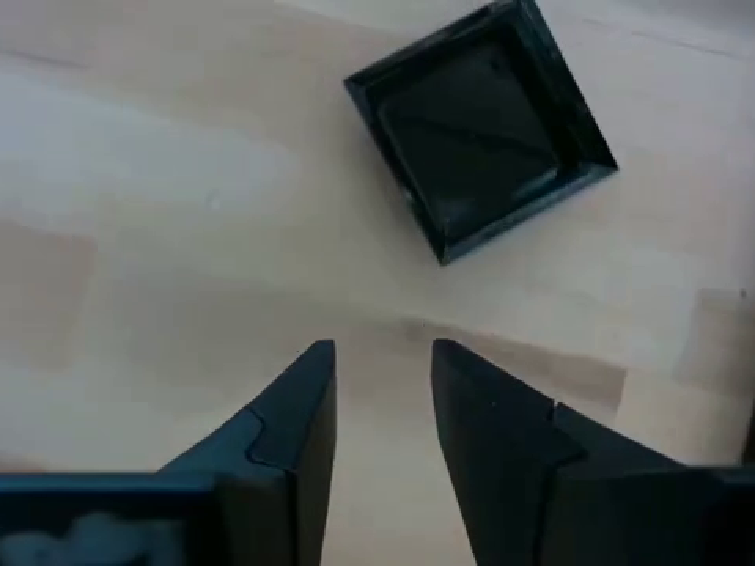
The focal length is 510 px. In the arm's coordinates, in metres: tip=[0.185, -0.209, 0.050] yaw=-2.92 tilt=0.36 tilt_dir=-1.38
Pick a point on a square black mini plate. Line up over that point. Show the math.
Square black mini plate: at (469, 102)
Where the gripper would land: (377, 335)
Gap right in the image ≈ 0.029 m
Gap up in the image ≈ 0.074 m
Image right, in the arm's axes = (cos(yaw), sin(yaw)) = (cos(-2.92), sin(-2.92)) = (-0.976, -0.220)
Image up, in the arm's axes = (-sin(yaw), cos(yaw)) = (0.220, -0.976)
Move = gap right × image right + gap up × image up = 0.029 × (-0.976, -0.220) + 0.074 × (0.220, -0.976) = (-0.012, -0.079) m
New position = tip + move = (0.185, -0.209) + (-0.012, -0.079) = (0.173, -0.288) m
Length of the move = √((-0.012)² + (-0.079)²) = 0.080 m
Lined up already (within 0.02 m)? 0.080 ≥ 0.02, so no
